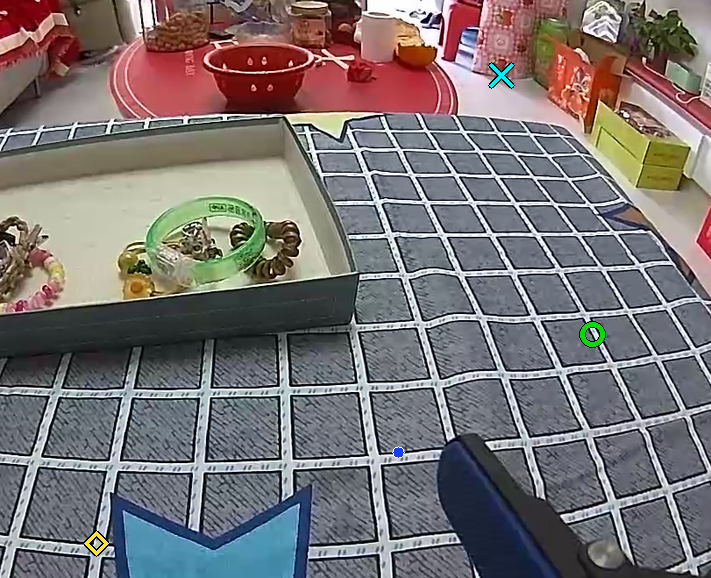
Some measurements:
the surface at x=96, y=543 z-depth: 18.6 cm
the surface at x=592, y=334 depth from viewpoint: 31.9 cm
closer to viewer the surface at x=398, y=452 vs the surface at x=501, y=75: The surface at x=398, y=452
